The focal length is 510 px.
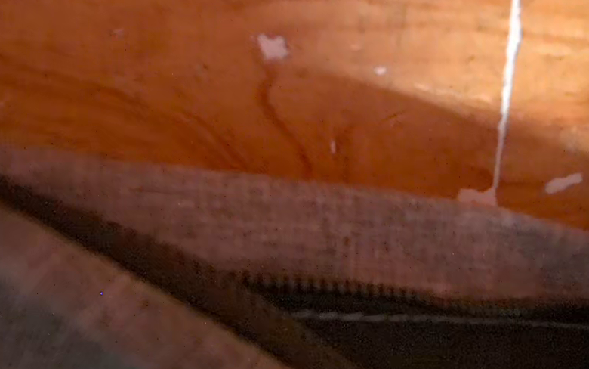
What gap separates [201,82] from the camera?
0.272ft

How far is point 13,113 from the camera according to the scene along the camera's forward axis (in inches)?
3.07

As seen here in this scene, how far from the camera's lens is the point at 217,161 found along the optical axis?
0.088 metres

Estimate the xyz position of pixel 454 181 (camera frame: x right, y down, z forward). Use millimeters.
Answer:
(33, -1, 102)

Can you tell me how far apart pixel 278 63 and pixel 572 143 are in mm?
68

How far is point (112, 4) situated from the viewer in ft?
0.250

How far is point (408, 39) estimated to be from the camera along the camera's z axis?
89 millimetres

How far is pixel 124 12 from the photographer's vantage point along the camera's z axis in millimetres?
77

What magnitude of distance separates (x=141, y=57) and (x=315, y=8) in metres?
0.027

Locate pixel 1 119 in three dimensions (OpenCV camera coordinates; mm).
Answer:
(-41, -8, 78)

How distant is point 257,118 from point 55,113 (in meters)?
0.030

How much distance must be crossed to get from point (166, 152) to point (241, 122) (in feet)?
0.042

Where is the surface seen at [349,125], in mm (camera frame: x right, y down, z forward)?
(10, -10, 92)

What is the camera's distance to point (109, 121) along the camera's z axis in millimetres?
82

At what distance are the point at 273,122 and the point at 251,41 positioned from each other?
0.042 ft

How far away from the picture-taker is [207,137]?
0.086 m

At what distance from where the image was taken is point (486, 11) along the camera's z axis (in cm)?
9.0

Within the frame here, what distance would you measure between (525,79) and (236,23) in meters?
0.057
